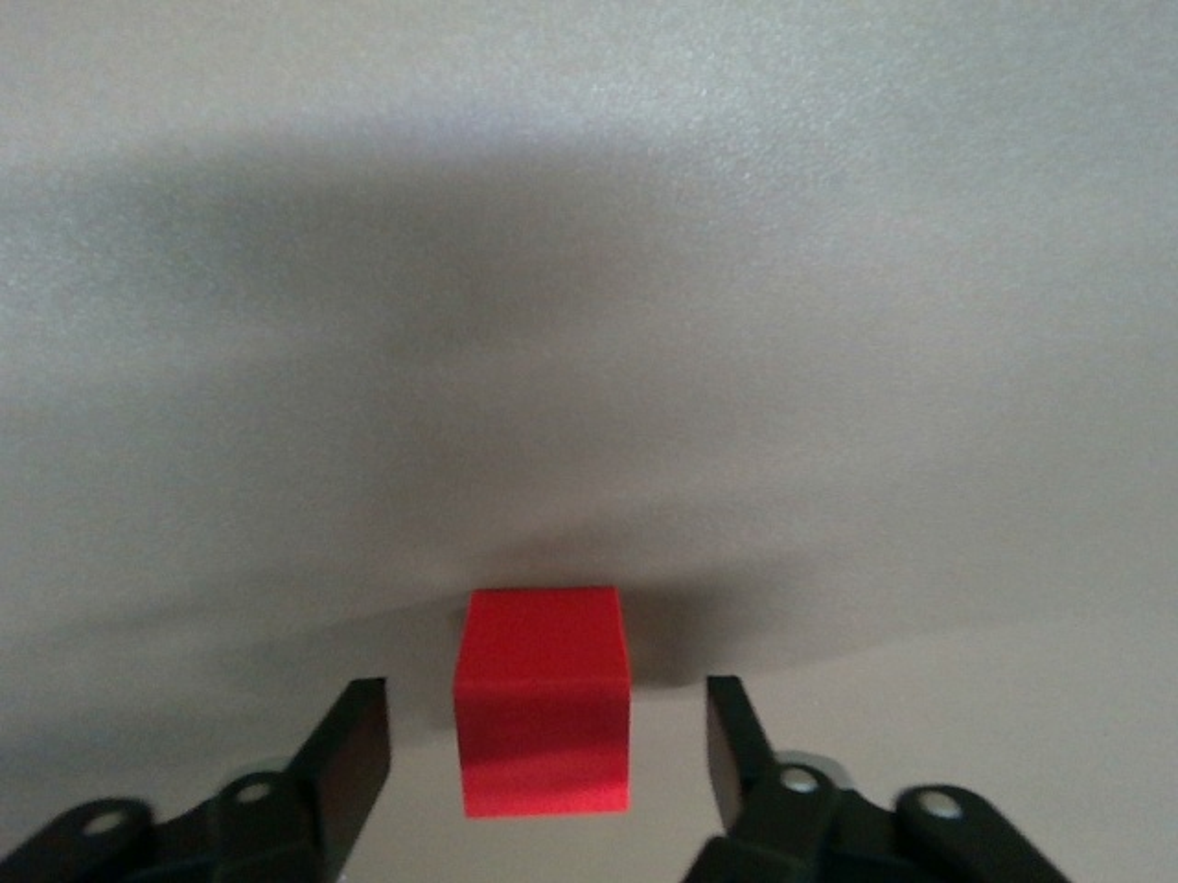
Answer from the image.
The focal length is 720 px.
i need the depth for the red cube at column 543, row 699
It's roughly 14.1 centimeters from the lens.
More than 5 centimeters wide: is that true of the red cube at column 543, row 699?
no
